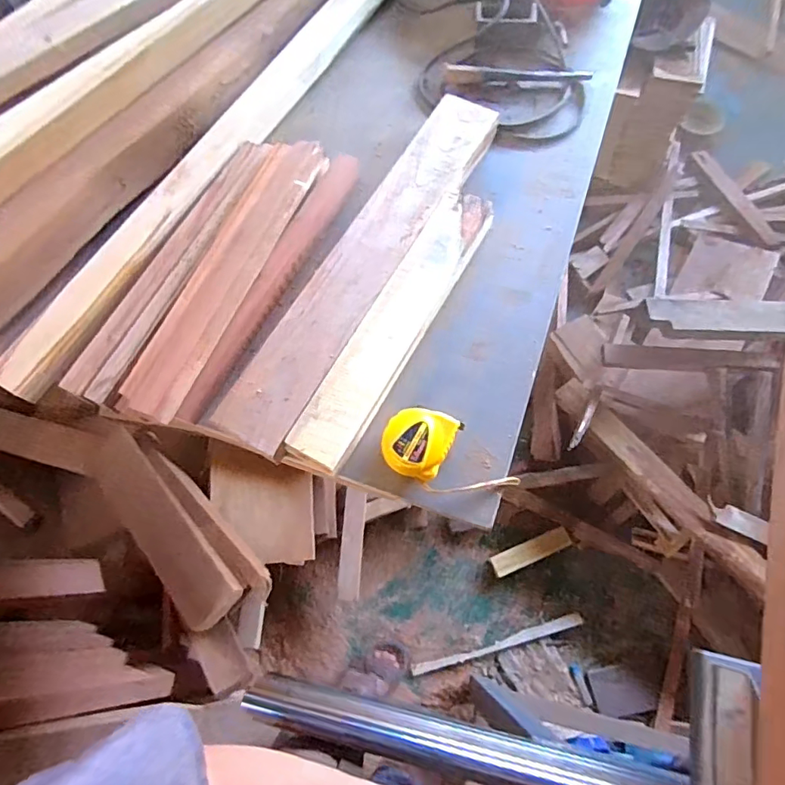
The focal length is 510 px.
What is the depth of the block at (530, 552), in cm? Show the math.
Edge pixels: (492, 569), (568, 534)
True size ≈ 21.6 cm
Apparent size = sqrt((568 - 492)^2 + (569 - 534)^2) = 84 px
Depth = focal length * true size / apparent size = 510 * 21.6 / 84 = 131.1 cm
